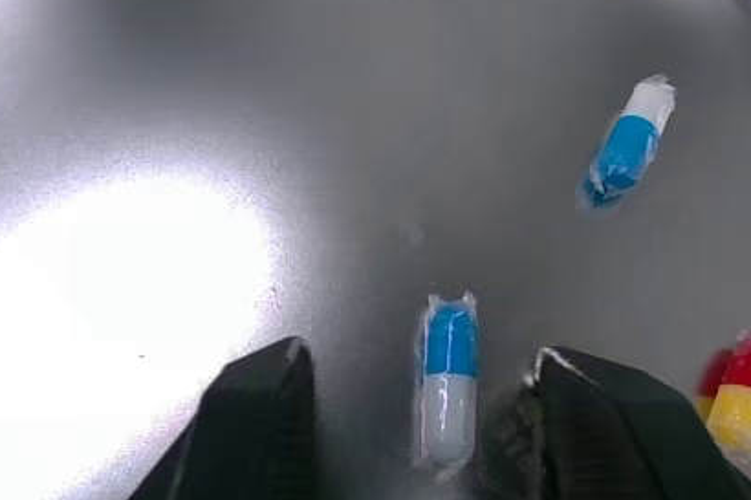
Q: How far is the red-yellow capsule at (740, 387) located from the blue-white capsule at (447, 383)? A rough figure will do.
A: 48 millimetres.
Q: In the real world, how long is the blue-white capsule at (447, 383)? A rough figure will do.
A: 26 millimetres.
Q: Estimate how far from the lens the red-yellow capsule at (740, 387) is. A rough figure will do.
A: 112 millimetres.
